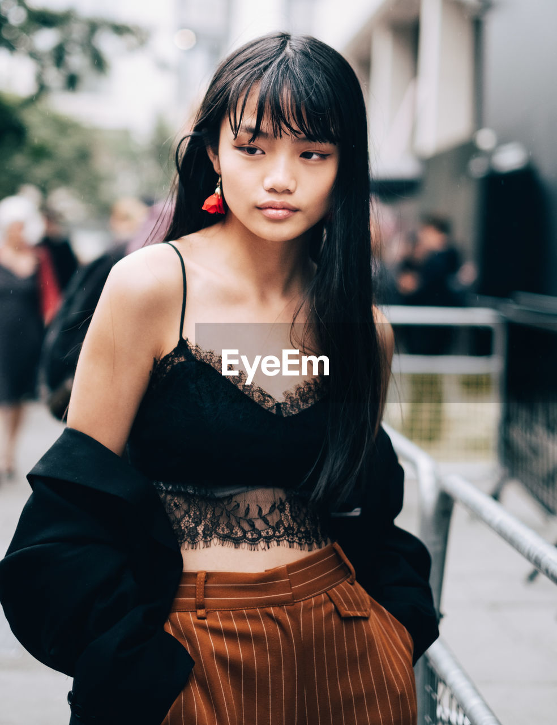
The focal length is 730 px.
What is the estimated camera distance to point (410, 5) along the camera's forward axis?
35.4 ft

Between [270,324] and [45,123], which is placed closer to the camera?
[270,324]

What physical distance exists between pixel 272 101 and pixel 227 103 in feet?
0.33

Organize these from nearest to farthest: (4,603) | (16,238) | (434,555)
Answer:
1. (4,603)
2. (434,555)
3. (16,238)

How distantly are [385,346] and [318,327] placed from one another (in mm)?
191

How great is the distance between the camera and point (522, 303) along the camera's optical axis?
577cm

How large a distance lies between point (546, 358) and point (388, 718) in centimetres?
377

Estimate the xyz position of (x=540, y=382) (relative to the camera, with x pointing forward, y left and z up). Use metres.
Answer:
(4.58, -1.63, -0.12)

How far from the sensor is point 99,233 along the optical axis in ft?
127

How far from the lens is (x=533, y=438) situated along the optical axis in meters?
4.60

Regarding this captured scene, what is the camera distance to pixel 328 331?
140cm

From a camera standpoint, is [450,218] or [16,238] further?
[450,218]

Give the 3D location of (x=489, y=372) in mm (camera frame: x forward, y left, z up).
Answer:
(5746, -1657, -82)

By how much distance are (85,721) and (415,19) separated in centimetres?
1261

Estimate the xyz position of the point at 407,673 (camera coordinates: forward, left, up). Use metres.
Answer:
(1.36, -0.24, -0.58)

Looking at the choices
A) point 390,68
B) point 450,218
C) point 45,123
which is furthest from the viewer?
point 390,68

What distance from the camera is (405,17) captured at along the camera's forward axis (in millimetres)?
11656

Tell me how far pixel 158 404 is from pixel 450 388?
16.0 feet

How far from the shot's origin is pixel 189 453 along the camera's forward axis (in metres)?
1.23

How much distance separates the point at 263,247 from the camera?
1394 mm

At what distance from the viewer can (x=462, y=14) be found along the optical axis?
25.8 ft

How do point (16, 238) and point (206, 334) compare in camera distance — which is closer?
point (206, 334)

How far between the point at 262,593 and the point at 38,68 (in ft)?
12.4
